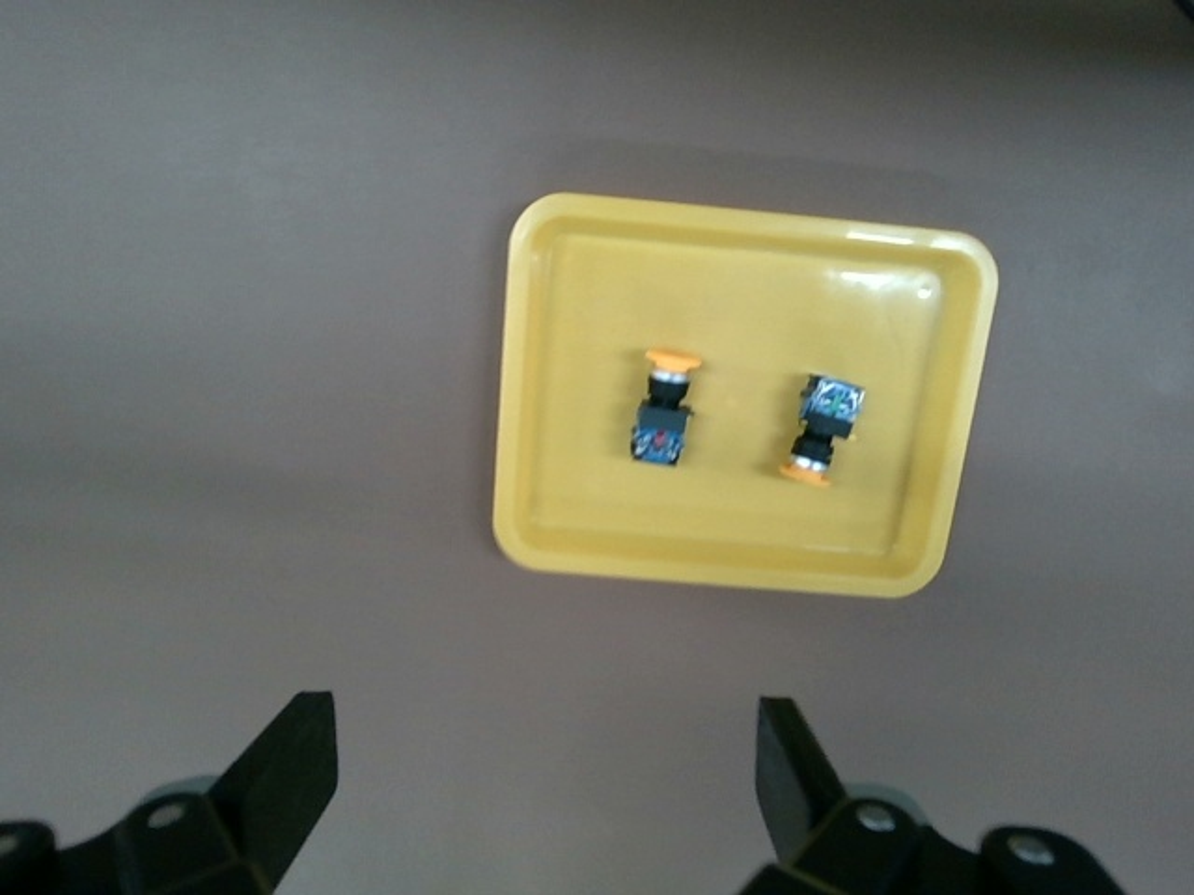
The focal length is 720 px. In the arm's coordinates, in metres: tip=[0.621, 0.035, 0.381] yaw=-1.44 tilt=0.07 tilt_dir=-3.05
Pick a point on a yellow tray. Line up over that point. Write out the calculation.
Yellow tray: at (780, 299)
Going straight down, the gripper lands at: (583, 435)
Error right in the image: about 0.143 m
Error up in the image: about 0.098 m
Image right, in the arm's axes = (cos(yaw), sin(yaw)) = (cos(-1.44), sin(-1.44)) = (0.130, -0.991)
Image up, in the arm's axes = (-sin(yaw), cos(yaw)) = (0.991, 0.130)
Move = error right * image right + error up * image up = 0.143 * (0.130, -0.991) + 0.098 * (0.991, 0.130) = (0.116, -0.129) m
New position = tip + move = (0.621, 0.035) + (0.116, -0.129) = (0.737, -0.094) m
Distance to move = sqrt(0.116^2 + (-0.129)^2) = 0.173 m
Lined up to begin with (within 0.02 m)? 0.173 >= 0.02, so no
